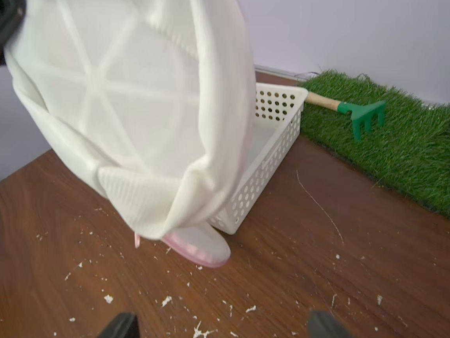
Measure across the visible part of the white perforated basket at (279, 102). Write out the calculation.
True size ≈ 25.1 cm
Edge pixels: (233, 233), (285, 86)
Size in pixels = √((285 − 233)² + (233 − 86)²) = 156 px
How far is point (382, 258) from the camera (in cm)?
31.4
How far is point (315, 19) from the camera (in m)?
0.541
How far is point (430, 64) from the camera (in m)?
0.440
